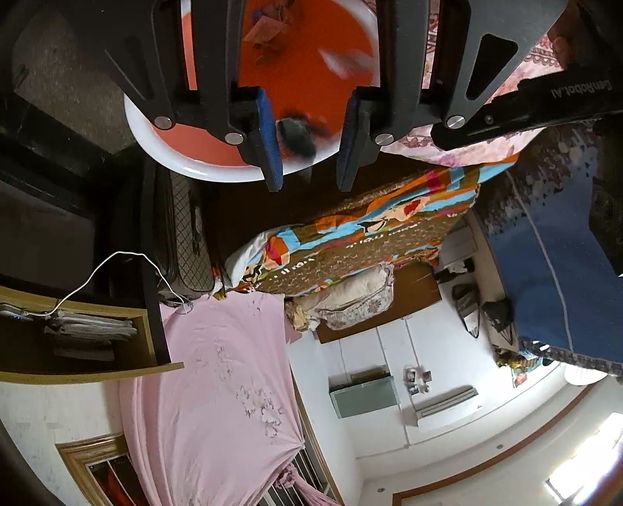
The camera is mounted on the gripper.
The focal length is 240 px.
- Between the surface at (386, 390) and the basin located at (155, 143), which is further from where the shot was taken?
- The more distant is the surface at (386, 390).
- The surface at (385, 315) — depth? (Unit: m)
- The depth is 2.41 metres.
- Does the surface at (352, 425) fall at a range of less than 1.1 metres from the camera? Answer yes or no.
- no
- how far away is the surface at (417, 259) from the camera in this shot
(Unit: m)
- 2.26 metres.
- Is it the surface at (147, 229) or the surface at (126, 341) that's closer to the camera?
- The surface at (126, 341), by the look of it.
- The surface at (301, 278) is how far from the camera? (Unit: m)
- Somewhere near 1.46 metres.
